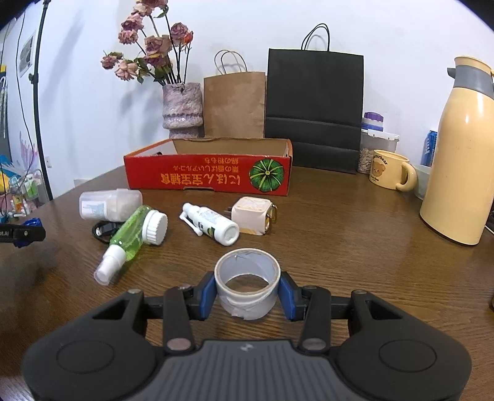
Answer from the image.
If the screen darkens row by row starting at the bottom, which of the white tape roll or the small white bottle at (208, 221) goes dark first?
=> the white tape roll
Rebuilding this photo as paper cutout layers, should the white tape roll be placed behind the small white bottle at (208, 221)?
=> no
Suppose scene points in front of the lens get negative z values. Which object's z is the maximum of the two, the white tape roll or the small white bottle at (208, 221)?
=> the white tape roll
